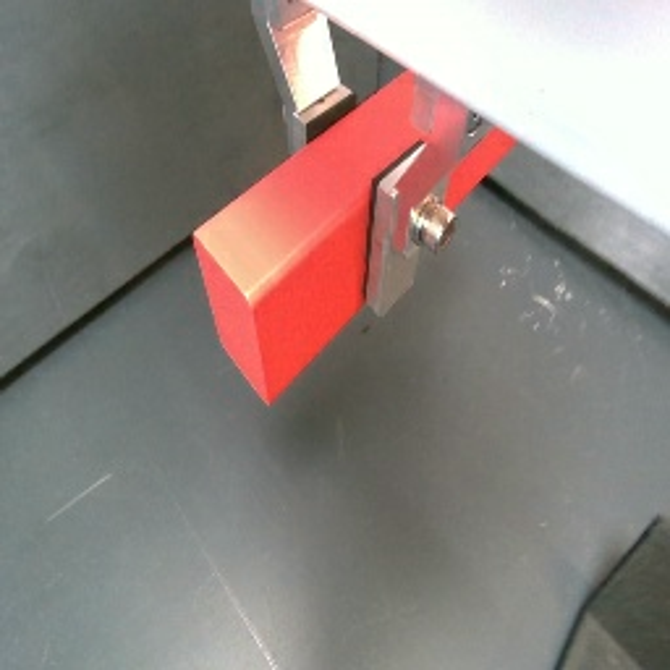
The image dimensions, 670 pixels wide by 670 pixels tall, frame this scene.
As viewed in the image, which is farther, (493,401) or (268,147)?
(268,147)

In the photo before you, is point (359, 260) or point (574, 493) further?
point (574, 493)

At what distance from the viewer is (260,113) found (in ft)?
0.898

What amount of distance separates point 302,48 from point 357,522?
146mm

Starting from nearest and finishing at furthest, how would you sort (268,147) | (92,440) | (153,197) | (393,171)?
(393,171), (92,440), (153,197), (268,147)

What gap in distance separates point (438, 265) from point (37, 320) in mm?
228

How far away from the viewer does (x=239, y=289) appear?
0.356ft

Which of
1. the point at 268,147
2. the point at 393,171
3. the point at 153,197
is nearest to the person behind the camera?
the point at 393,171

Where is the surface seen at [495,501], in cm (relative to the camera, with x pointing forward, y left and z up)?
(19.2, -7.9, -5.8)

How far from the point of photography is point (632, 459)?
20.2cm

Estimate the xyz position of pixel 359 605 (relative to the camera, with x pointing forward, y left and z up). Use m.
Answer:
(0.172, -0.014, -0.085)

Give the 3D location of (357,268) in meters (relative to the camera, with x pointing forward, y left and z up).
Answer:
(0.138, -0.010, 0.018)

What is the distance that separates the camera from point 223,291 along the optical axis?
0.394 ft

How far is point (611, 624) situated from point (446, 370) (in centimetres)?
10.7

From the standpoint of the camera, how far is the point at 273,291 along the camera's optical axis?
0.366 ft

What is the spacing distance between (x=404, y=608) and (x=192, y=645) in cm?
8.8

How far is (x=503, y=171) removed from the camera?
0.278 m

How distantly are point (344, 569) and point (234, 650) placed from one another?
51mm

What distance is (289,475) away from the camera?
196 mm

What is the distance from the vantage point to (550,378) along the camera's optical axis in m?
0.222

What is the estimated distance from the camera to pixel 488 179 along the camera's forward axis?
0.287m

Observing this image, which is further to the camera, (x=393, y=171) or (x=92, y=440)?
(x=92, y=440)

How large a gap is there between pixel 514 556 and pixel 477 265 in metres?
0.132
